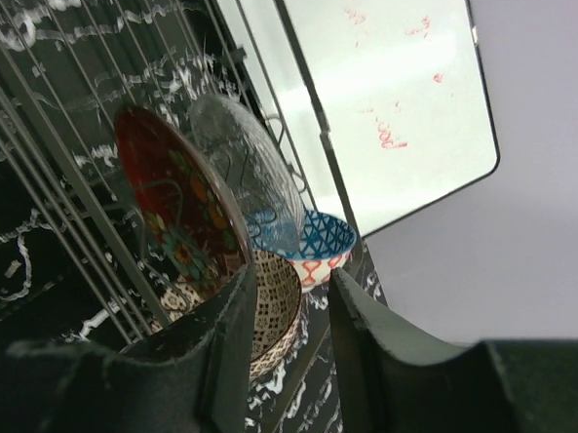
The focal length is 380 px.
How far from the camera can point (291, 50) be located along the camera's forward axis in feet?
1.46

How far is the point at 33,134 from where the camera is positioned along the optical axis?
26.6 centimetres

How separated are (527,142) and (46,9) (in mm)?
581

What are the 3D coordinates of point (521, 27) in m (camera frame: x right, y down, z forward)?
(0.295, -0.238, 0.477)

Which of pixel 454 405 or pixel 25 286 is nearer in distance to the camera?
pixel 454 405

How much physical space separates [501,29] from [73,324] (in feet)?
1.89

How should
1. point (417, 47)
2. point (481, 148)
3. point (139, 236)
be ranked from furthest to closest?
point (481, 148) → point (417, 47) → point (139, 236)

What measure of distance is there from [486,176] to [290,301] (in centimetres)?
42.3

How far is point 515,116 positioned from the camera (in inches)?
20.82

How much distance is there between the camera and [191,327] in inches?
3.37

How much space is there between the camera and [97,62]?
12.36 inches

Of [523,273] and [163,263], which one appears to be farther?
[523,273]

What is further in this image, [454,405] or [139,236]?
[139,236]

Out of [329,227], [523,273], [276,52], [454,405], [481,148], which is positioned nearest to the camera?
[454,405]

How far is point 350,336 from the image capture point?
8.9 centimetres

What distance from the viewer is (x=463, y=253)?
26.12 inches

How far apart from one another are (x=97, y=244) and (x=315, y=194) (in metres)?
0.28

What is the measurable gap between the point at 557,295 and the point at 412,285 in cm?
23.9

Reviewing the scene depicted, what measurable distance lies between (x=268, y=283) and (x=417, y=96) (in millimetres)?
352

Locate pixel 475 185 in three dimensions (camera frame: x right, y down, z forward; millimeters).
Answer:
(295, -49, 599)

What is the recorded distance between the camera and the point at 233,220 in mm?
208

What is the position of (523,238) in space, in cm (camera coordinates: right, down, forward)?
(38.0, 3.5, 60.5)

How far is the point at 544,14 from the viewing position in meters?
0.46
